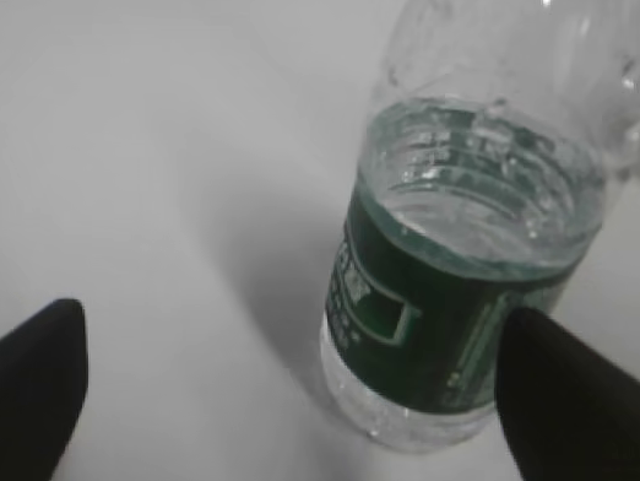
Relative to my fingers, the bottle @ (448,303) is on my right.
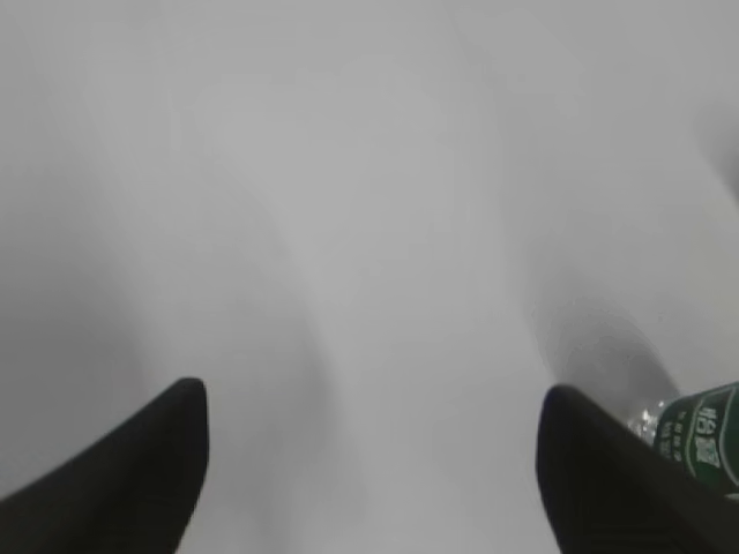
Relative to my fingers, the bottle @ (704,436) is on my right.
